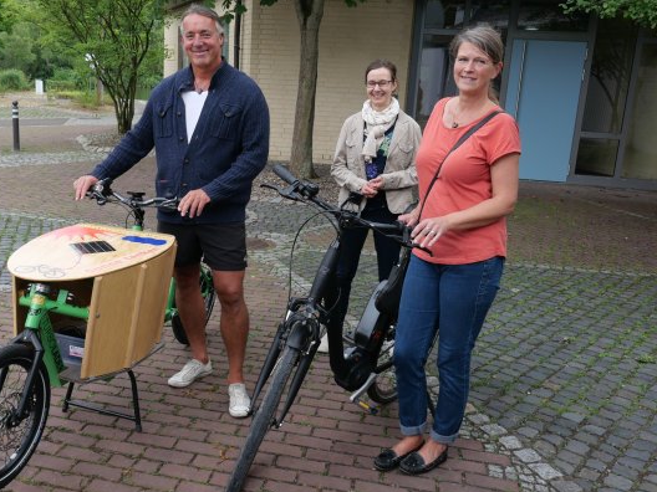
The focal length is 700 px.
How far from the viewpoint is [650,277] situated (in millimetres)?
7494

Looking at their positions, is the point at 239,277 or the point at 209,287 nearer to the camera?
the point at 239,277

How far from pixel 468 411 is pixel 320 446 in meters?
1.01

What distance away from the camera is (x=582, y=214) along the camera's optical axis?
10.9m

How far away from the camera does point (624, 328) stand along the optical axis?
5.79 meters

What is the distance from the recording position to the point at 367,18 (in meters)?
14.0

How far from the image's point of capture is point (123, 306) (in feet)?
10.1

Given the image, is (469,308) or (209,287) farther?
(209,287)

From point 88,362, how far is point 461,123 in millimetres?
1932

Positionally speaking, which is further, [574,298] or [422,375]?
[574,298]

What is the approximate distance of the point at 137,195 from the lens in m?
3.75

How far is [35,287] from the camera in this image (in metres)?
2.92

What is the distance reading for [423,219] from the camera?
9.92ft

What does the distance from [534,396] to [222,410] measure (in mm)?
1918

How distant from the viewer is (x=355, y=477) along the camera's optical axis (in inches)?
132

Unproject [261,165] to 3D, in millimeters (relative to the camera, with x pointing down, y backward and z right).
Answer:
(-411, -3585, -342)

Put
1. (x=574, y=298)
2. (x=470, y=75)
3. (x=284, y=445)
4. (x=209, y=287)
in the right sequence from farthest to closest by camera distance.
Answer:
(x=574, y=298), (x=209, y=287), (x=284, y=445), (x=470, y=75)

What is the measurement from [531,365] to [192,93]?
9.60 feet

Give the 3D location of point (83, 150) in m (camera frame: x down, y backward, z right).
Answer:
(-2.13, -15.32, -5.47)

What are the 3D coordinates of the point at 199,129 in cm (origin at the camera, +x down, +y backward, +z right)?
(-60, -355, -66)

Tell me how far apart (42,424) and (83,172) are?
9.86m

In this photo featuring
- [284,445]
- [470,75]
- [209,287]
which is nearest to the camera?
[470,75]

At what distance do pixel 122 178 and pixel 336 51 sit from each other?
530cm
